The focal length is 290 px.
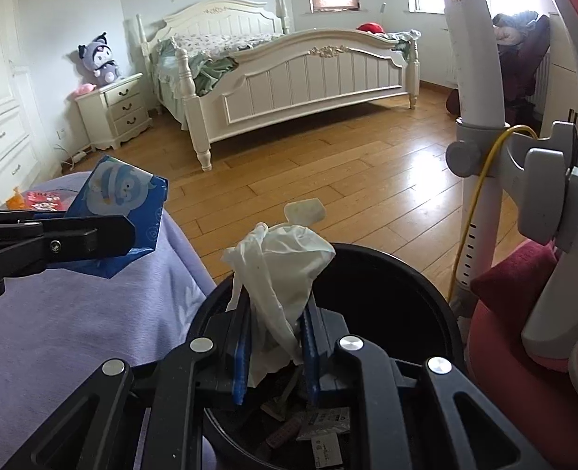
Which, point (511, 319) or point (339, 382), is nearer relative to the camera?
point (339, 382)

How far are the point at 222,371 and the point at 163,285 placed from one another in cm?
14.8

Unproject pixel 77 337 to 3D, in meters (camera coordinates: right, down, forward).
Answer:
(-0.139, 0.071, 0.146)

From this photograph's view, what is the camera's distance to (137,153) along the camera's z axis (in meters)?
2.022

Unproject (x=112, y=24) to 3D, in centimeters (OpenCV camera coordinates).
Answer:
(-188.2, -225.3, 203.4)

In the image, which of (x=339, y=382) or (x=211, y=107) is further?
(x=211, y=107)

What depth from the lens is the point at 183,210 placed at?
127.6cm

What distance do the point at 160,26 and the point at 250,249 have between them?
3.616 m

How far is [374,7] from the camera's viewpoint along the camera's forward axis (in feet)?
8.828

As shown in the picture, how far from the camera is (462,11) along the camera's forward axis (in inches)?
9.36

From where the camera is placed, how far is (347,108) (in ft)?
7.245

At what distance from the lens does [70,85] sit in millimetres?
1862

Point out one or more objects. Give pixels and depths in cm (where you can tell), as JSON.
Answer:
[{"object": "orange wrapper", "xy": [15, 201]}, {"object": "black bin", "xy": [438, 305], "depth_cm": 26.9}, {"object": "crumpled white glove", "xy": [283, 272], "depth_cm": 9.7}]

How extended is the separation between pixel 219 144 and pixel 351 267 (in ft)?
5.691

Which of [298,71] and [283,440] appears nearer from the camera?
[283,440]

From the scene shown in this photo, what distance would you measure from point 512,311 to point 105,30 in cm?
357.7

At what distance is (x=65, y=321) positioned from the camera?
0.157m

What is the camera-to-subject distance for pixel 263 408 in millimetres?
409
